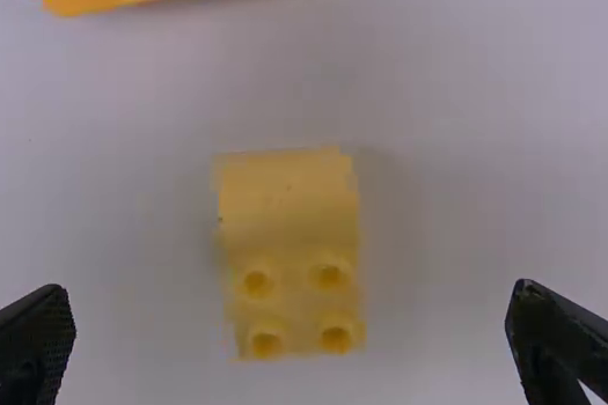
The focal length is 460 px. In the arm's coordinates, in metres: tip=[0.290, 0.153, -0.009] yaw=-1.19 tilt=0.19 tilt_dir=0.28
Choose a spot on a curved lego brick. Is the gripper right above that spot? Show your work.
Curved lego brick: pixel (290, 189)
Where the gripper would land: (287, 284)
Error right in the picture ~ 0.000 m
Error up in the picture ~ 0.022 m
Picture right, in the arm's axes = (cos(yaw), sin(yaw)) = (cos(-1.19), sin(-1.19)) = (0.372, -0.928)
Picture up, in the arm's axes = (-sin(yaw), cos(yaw)) = (0.928, 0.372)
Move = error right * picture right + error up * picture up = 0.000 * (0.372, -0.928) + 0.022 * (0.928, 0.372) = (0.020, 0.008) m
New position = tip + move = (0.290, 0.153) + (0.020, 0.008) = (0.310, 0.161) m
Length of the move = sqrt(0.020**2 + 0.008**2) = 0.022 m
Lined up (within 0.02 m)? 0.022 >= 0.02, so no
